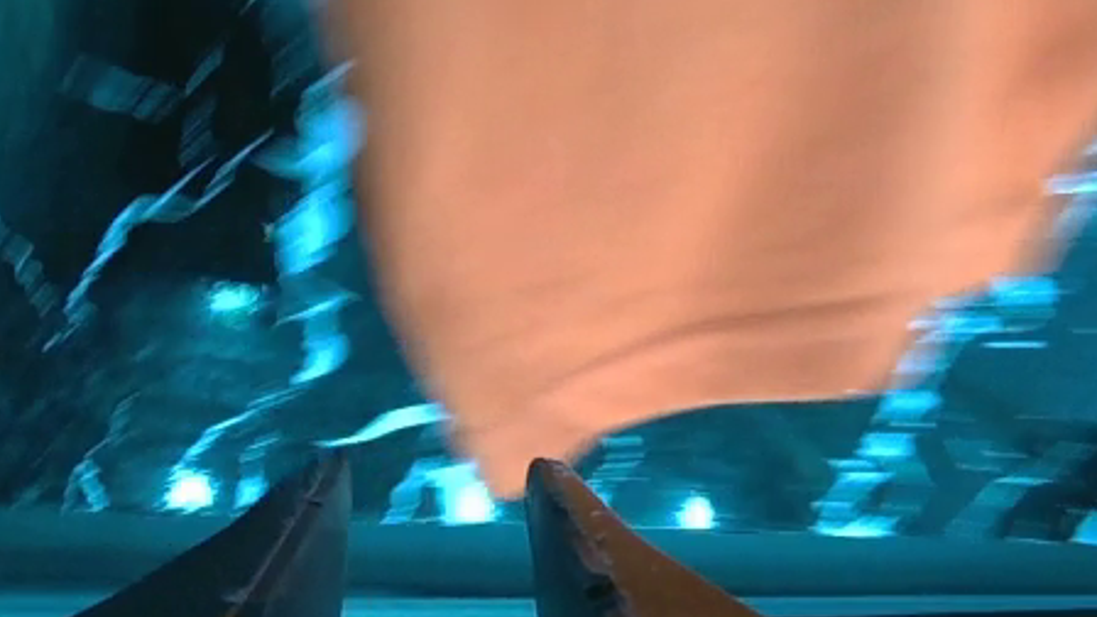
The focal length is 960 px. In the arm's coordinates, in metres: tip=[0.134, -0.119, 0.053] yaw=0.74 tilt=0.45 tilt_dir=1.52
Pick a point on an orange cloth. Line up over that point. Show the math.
Orange cloth: pixel (735, 50)
Spot straight below the gripper: (369, 353)
Gap right in the image ≈ 0.065 m
Gap up in the image ≈ 0.055 m
Image right, in the arm's axes = (cos(yaw), sin(yaw)) = (cos(0.74), sin(0.74)) = (0.738, 0.674)
Image up, in the arm's axes = (-sin(yaw), cos(yaw)) = (-0.674, 0.738)
Move = gap right * image right + gap up * image up = 0.065 * (0.738, 0.674) + 0.055 * (-0.674, 0.738) = (0.011, 0.084) m
Goal = tip + move = (0.134, -0.119) + (0.011, 0.084) = (0.145, -0.035) m
Length of the move = sqrt(0.011^2 + 0.084^2) = 0.085 m
Already lined up (within 0.02 m)? 0.085 >= 0.02, so no
